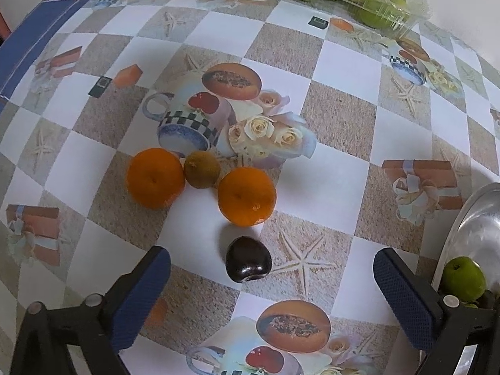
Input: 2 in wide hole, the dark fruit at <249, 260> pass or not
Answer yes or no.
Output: yes
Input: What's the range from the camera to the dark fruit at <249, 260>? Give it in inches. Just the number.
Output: 5.4
